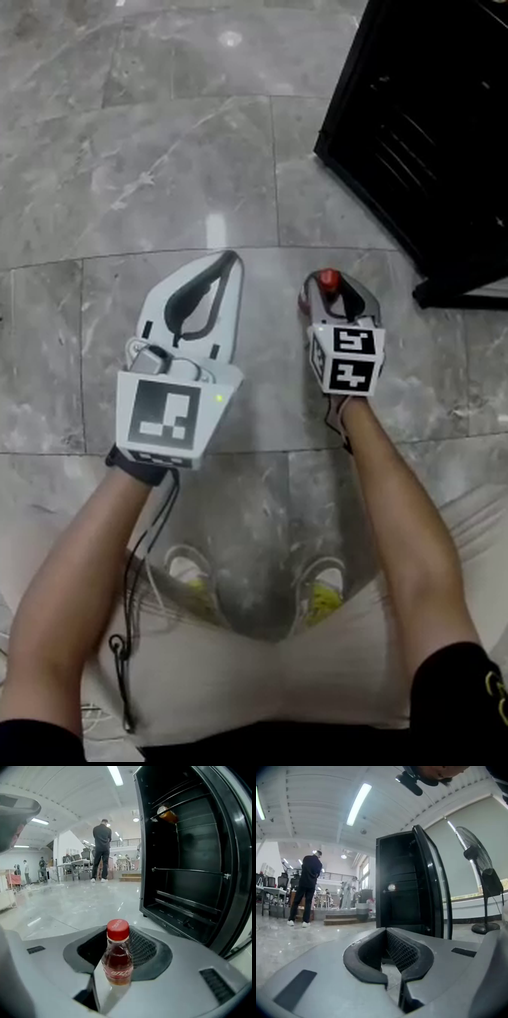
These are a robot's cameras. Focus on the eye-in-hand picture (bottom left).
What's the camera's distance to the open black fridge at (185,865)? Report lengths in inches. Looks like 17.1 in.
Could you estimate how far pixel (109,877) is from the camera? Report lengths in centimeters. Maybe 256.0 cm.
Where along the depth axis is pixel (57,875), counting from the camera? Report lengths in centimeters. Pixel (57,875) sits about 291.6 cm away.
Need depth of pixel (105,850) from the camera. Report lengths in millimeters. That's 1638 mm.
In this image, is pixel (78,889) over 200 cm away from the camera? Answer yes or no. No
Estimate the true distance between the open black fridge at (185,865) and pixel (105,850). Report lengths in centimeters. Roughly 173.2 cm.
